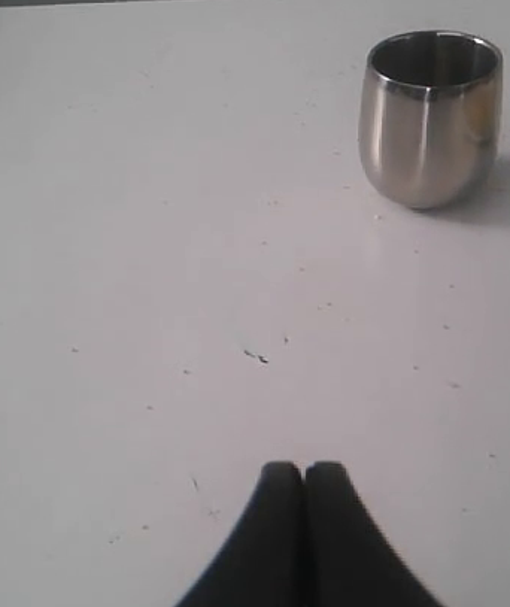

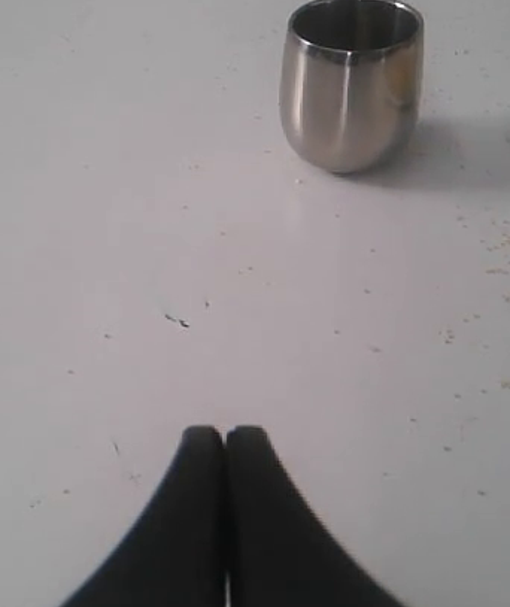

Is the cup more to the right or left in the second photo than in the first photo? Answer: left
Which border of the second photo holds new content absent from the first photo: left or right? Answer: right
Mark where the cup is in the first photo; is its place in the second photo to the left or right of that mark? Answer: left
